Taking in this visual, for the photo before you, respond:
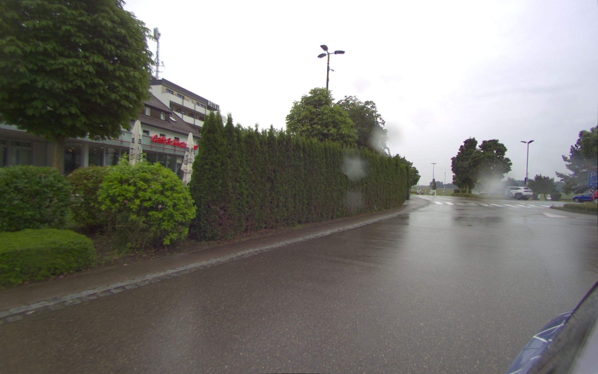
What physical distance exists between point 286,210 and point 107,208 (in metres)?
4.96

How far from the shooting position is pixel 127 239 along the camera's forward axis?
6.26 meters

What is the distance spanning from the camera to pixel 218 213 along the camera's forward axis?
7318mm

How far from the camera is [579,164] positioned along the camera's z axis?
193ft

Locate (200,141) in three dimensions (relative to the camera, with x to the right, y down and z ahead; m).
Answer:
(-2.26, -0.95, 7.40)

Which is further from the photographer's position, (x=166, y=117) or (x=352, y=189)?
(x=166, y=117)

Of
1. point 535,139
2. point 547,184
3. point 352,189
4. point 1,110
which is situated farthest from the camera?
point 547,184

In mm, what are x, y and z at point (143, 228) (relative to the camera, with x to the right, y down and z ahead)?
(-3136, 896, 6403)

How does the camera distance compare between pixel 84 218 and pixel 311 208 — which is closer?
pixel 84 218

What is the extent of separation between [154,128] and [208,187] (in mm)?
30831

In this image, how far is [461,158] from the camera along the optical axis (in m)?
47.0

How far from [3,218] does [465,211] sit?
17.9 metres

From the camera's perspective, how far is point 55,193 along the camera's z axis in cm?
592

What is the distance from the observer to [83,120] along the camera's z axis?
8.49m

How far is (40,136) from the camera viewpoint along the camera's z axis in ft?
32.8

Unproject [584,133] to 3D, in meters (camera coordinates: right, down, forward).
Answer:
(17.11, -2.83, 18.30)

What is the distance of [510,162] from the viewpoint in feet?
118

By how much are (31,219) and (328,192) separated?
854 cm

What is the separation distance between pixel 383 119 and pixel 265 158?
2006 cm

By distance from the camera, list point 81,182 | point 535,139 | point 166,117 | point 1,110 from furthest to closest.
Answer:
point 535,139
point 166,117
point 1,110
point 81,182

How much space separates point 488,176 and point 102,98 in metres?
39.9

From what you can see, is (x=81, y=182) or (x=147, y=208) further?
(x=81, y=182)

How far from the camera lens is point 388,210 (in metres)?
17.0
